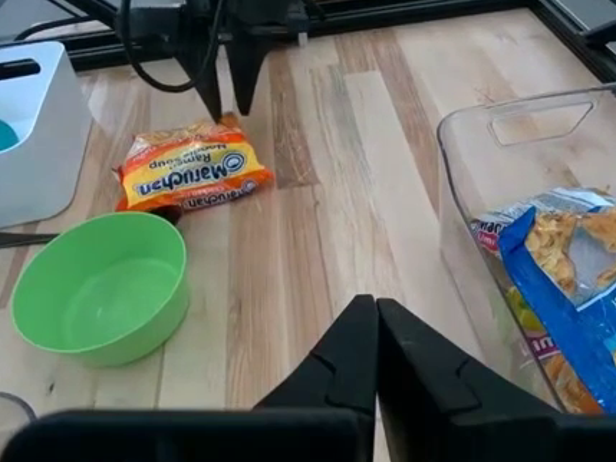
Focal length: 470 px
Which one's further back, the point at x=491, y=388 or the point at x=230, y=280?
point at x=230, y=280
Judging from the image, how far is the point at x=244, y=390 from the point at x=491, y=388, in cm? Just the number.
26.7
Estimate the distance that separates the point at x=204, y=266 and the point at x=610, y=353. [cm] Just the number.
28.9
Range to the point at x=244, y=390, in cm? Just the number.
30.7
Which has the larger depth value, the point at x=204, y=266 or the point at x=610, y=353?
point at x=204, y=266
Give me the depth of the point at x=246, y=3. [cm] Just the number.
39.4
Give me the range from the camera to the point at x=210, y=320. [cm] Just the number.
34.7
